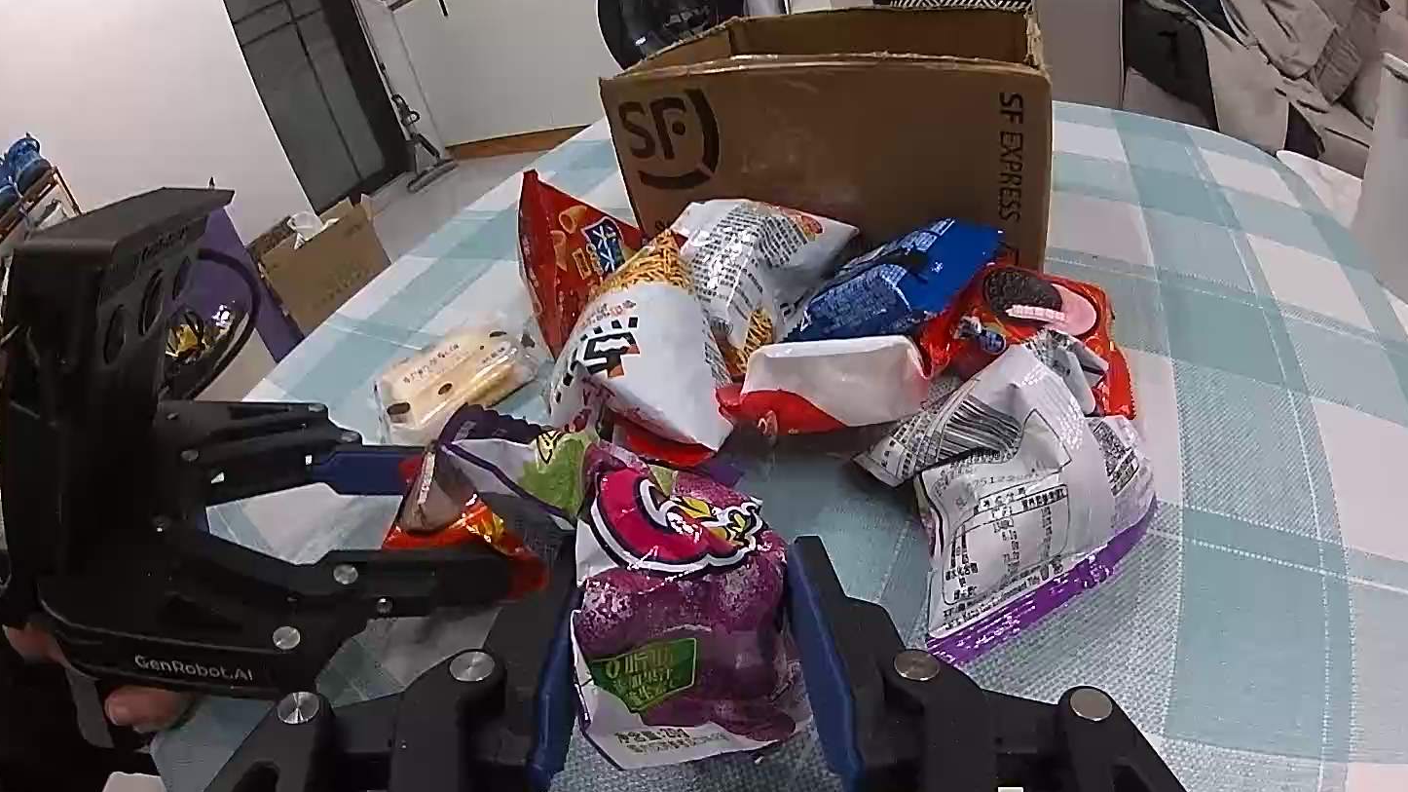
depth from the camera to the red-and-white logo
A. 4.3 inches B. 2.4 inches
A. 4.3 inches
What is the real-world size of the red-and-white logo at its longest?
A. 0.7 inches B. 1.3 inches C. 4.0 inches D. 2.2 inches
B. 1.3 inches
